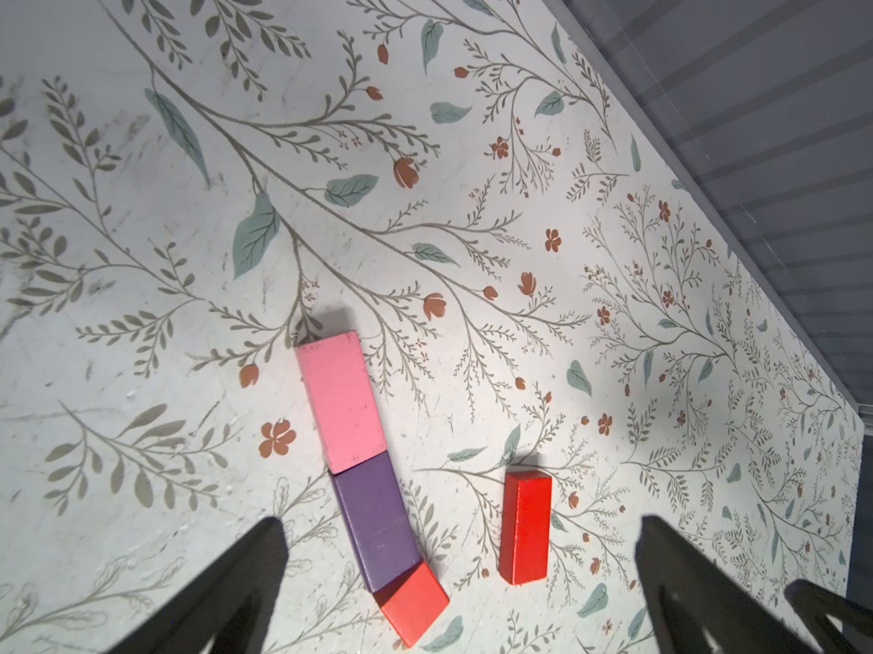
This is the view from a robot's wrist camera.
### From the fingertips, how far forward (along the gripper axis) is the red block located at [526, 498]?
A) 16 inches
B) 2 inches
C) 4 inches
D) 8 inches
C

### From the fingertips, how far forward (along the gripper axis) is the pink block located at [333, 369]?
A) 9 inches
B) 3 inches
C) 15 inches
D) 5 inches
B

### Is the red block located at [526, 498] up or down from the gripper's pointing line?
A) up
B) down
B

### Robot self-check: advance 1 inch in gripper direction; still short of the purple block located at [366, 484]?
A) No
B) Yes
B

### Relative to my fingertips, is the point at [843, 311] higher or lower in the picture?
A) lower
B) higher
B

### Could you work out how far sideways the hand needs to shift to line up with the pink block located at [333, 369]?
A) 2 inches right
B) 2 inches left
B

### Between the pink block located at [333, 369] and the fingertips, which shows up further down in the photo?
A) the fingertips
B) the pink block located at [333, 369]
A

